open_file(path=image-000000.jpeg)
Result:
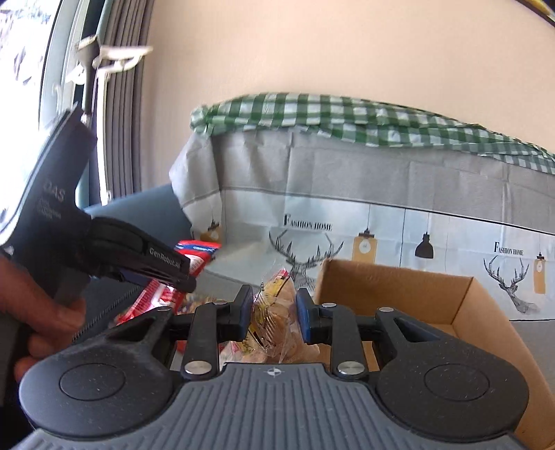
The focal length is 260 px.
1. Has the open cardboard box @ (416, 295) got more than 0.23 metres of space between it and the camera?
yep
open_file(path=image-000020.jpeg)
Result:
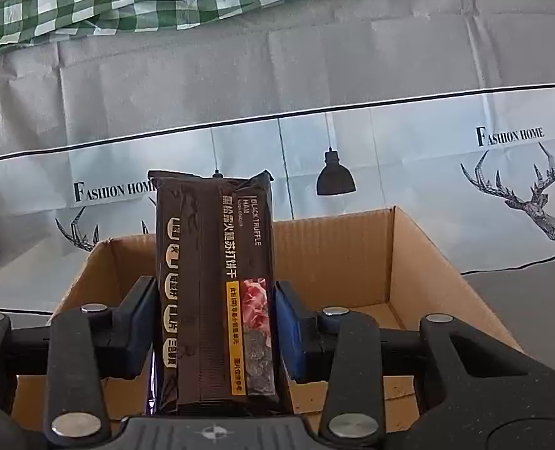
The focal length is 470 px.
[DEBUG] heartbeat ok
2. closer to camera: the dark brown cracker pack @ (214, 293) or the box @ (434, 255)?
the dark brown cracker pack
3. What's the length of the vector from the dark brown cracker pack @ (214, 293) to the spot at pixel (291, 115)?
0.570 metres
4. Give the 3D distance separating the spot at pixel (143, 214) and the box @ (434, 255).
0.465 metres
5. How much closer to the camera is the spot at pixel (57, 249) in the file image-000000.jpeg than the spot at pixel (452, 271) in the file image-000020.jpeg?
0.199 metres
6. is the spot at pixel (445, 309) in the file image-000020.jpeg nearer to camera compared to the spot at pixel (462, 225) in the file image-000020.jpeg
yep
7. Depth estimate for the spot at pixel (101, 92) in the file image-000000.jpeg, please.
0.608 metres
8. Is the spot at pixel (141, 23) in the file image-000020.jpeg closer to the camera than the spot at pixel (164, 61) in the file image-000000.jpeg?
yep
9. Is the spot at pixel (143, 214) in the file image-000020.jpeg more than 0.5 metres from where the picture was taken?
yep
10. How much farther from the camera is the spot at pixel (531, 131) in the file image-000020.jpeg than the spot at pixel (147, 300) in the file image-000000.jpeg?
0.433 metres
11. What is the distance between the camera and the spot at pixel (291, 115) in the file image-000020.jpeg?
0.670 metres
